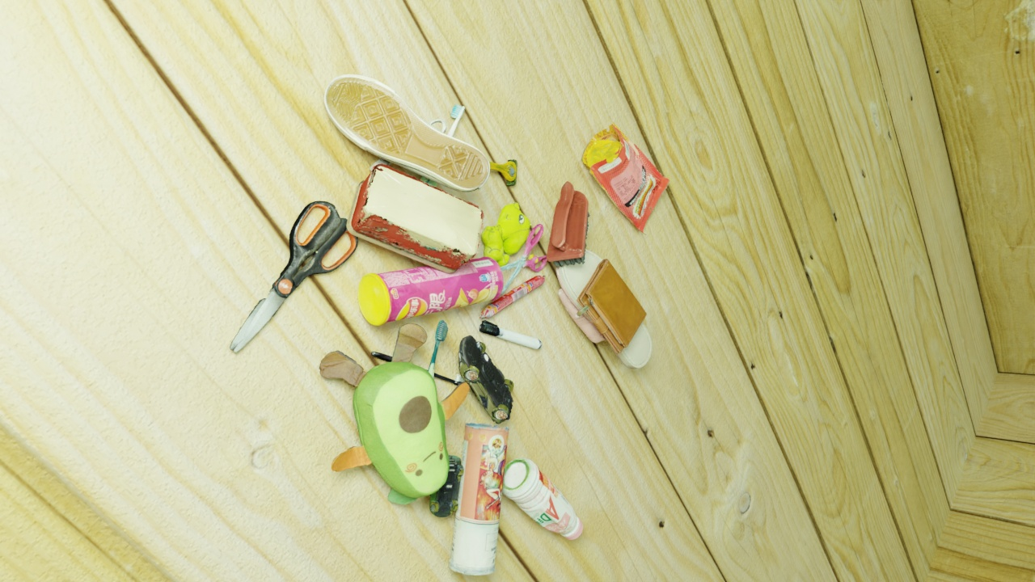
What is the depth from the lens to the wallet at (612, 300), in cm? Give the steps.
Edge pixels: (587, 282), (635, 335)
Real span parallel to the image plane: about 12.1 cm
Span in the image = sqrt((635 - 587)^2 + (335 - 282)^2) = 72 px
Focal length: about 740 px
Depth = focal length * real span / span in the image = 740 * 12.1 / 72 = 124.4 cm
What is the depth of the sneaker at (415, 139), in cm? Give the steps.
Edge pixels: (328, 84), (479, 188)
Real span parallel to the image plane: about 25.0 cm
Span in the image = sqrt((479 - 328)^2 + (188 - 84)^2) = 183 px
Depth = focal length * real span / span in the image = 740 * 25.0 / 183 = 101.1 cm
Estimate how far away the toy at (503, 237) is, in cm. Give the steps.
Edge pixels: (524, 213), (486, 256)
Real span parallel to the image plane: about 9.1 cm
Span in the image = sqrt((524 - 486)^2 + (256 - 213)^2) = 57 px
Depth = focal length * real span / span in the image = 740 * 9.1 / 57 = 118.1 cm
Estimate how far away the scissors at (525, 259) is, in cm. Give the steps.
Edge pixels: (541, 224), (502, 294)
Real span parallel to the image plane: about 12.9 cm
Span in the image = sqrt((541 - 502)^2 + (294 - 224)^2) = 80 px
Depth = focal length * real span / span in the image = 740 * 12.9 / 80 = 119.3 cm
